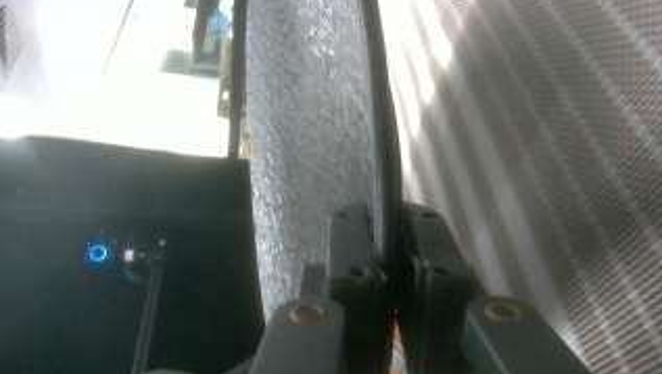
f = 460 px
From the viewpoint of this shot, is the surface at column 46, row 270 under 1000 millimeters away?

no

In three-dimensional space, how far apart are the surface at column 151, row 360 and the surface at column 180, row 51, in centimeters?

Estimated: 266.6 centimeters.

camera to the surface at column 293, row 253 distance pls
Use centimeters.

About 21.3 centimeters from the camera.

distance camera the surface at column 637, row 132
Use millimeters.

I'd estimate 117 millimeters.

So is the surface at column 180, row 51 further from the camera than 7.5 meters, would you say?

no

